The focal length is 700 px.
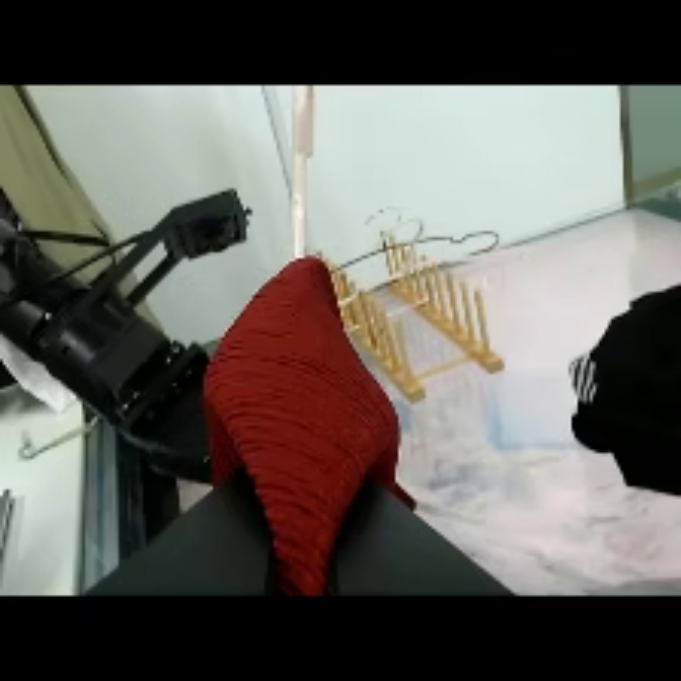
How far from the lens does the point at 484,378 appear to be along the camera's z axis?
862mm

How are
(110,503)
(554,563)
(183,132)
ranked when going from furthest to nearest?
1. (183,132)
2. (110,503)
3. (554,563)

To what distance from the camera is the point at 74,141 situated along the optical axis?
113.9 cm

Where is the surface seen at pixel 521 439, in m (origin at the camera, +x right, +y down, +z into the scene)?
(0.237, 0.068, 0.732)

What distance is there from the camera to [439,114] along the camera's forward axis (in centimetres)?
120.7

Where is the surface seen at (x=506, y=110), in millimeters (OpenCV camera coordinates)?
(367, -460, 1218)

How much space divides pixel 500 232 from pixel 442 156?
0.621ft

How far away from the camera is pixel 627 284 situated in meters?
0.996

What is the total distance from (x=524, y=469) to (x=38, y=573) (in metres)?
0.503

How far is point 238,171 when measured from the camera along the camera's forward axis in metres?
1.194

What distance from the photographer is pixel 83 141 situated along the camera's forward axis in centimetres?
114.1

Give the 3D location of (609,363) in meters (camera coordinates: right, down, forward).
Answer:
(0.301, -0.011, 0.669)

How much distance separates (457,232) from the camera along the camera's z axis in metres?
1.302

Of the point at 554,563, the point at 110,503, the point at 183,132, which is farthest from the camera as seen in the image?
the point at 183,132

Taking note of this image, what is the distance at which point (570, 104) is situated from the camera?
4.031 feet

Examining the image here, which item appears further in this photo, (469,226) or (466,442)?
(469,226)

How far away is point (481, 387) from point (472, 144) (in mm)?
581

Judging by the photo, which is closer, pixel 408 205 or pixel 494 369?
pixel 494 369

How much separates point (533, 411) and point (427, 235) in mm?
606

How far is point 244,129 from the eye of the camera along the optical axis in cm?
116.5

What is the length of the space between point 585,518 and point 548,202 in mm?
853

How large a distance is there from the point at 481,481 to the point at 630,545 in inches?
6.07

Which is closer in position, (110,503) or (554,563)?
(554,563)
